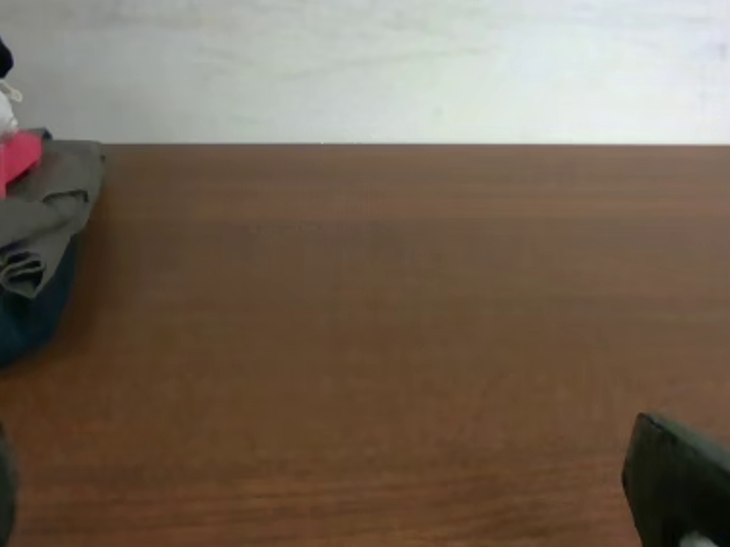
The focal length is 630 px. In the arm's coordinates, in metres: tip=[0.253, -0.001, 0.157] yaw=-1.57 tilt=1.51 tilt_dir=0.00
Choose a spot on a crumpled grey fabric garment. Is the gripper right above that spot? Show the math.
Crumpled grey fabric garment: pixel (34, 236)
Where the gripper would land: below the image
Offset right in the image ≈ -0.157 m
Offset up in the image ≈ 0.227 m
Image right, in the arm's axes = (cos(yaw), sin(yaw)) = (cos(-1.57), sin(-1.57)) = (0.001, -1.000)
Image up, in the arm's axes = (-sin(yaw), cos(yaw)) = (1.000, 0.001)
Move = offset right · image right + offset up · image up = -0.157 · (0.001, -1.000) + 0.227 · (1.000, 0.001) = (0.227, 0.157) m
Target = tip + move = (0.253, -0.001) + (0.227, 0.157) = (0.480, 0.156) m
Distance to move = √(0.227² + 0.157²) = 0.276 m
Lined up (within 0.02 m)? 0.276 ≥ 0.02, so no
